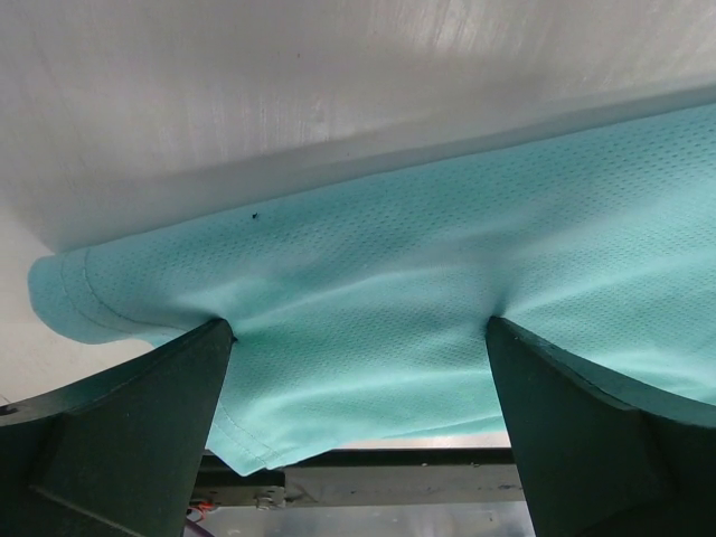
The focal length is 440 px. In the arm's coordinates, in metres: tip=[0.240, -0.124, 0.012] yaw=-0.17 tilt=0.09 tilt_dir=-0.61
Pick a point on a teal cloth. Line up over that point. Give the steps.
Teal cloth: pixel (359, 290)
Going straight down, the gripper lands at: (355, 326)
Error right in the picture ~ 0.001 m
Error up in the picture ~ 0.030 m
Picture right, in the arm's axes = (cos(yaw), sin(yaw)) = (cos(-0.17), sin(-0.17)) = (0.986, -0.169)
Picture up, in the arm's axes = (-sin(yaw), cos(yaw)) = (0.169, 0.986)
Move = error right * picture right + error up * picture up = 0.001 * (0.986, -0.169) + 0.030 * (0.169, 0.986) = (0.006, 0.029) m
Target = tip + move = (0.240, -0.124) + (0.006, 0.029) = (0.246, -0.095) m
Length of the move = sqrt(0.006**2 + 0.029**2) = 0.030 m
Lined up already (within 0.02 m)? 0.030 >= 0.02, so no
